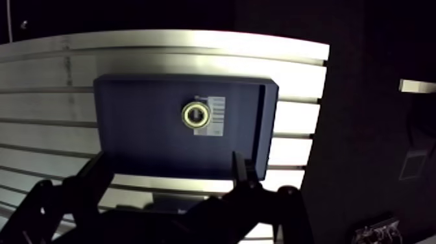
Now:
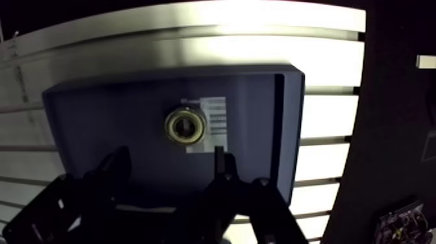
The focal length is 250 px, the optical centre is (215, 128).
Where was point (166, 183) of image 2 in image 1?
[175, 157]
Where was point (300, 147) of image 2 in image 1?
[273, 138]
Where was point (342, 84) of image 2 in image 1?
[308, 96]
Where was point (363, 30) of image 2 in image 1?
[326, 58]
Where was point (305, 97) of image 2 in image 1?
[279, 102]
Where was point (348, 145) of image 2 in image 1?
[311, 140]
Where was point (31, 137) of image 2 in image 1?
[68, 114]
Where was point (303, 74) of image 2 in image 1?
[277, 86]
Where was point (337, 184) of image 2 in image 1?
[303, 171]
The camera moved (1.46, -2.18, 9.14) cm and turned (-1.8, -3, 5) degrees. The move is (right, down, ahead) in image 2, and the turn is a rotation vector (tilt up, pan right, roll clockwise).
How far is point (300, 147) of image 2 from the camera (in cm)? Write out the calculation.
Same point in image 1: (273, 138)
Lens distortion: small
Corrected for the turn = (273, 138) rotated by (1.8, 3, -5) degrees = (287, 124)
Parallax in y = 124 - 147 = -23 px
Pixels from centre = 124 - 128 = -4 px
Depth = (focal length · move down - pixels from centre · move ahead) / parallax = (250 · (-2.18) - (-4) · 9.14) / (-23) = (-545 - (-36.56)) / (-23) = -508.44 / (-23) = 22.1 cm
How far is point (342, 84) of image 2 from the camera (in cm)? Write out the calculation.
Same point in image 1: (308, 96)
Lens distortion: too large to triangulate
Depth ≈ 19.6 cm
